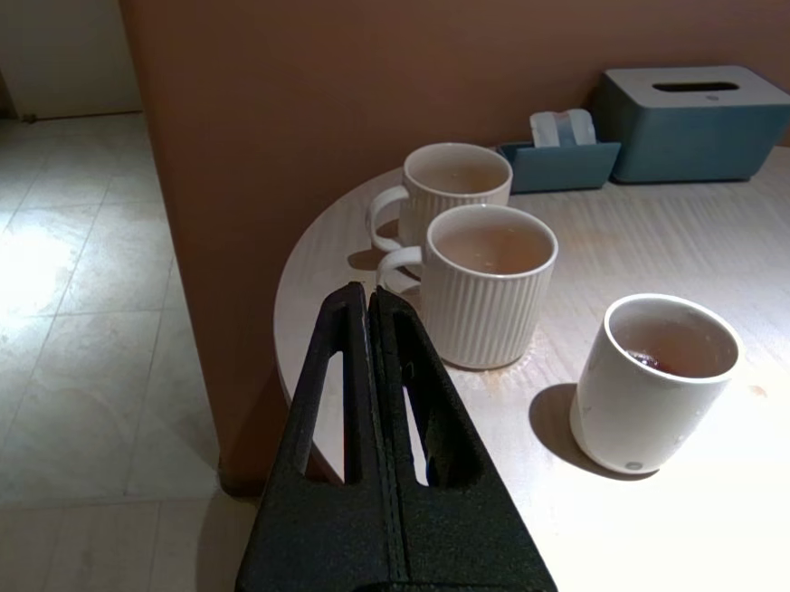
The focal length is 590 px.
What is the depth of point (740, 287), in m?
0.536
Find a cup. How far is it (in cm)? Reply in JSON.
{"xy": [651, 380], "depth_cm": 32.6}
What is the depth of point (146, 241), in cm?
187.7
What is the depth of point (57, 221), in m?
1.972
